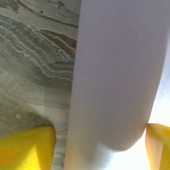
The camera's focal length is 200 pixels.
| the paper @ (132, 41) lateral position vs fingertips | right by 1.3 cm |
